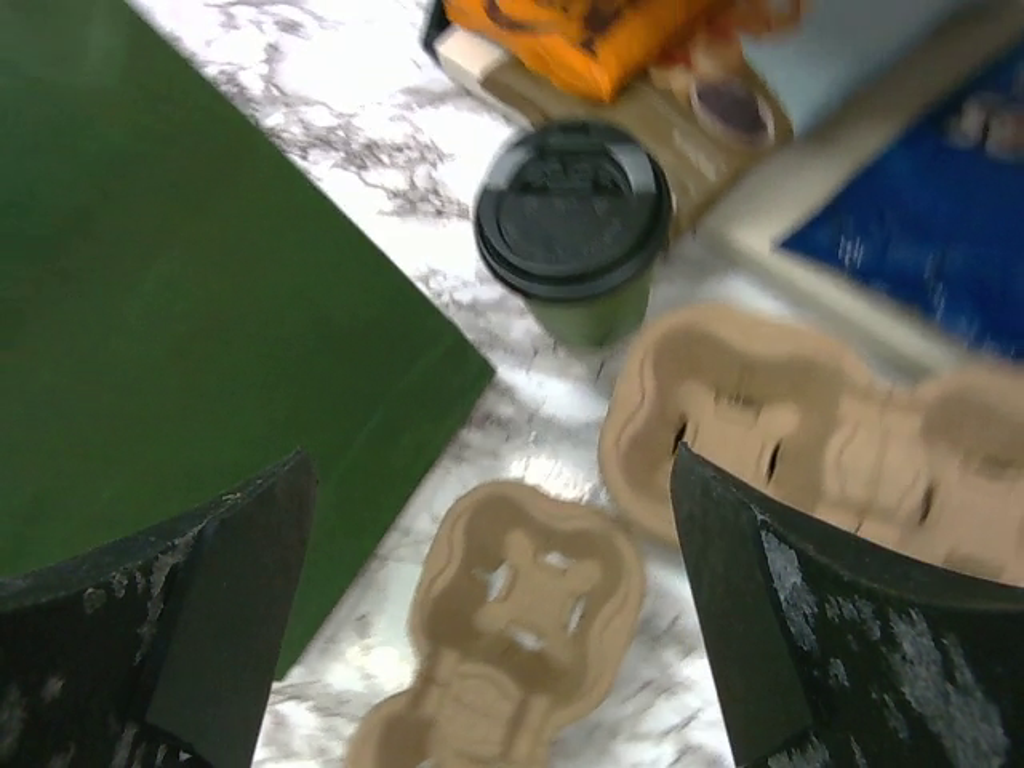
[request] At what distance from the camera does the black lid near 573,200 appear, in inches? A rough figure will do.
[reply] I'd say 11in.
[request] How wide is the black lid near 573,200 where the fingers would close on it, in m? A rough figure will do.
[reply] Roughly 0.09m.
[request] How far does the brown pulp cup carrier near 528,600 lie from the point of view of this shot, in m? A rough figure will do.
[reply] 0.34m or so.
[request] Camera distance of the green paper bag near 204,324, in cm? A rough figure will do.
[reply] That's 22cm.
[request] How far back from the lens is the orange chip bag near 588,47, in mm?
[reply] I'd estimate 350mm.
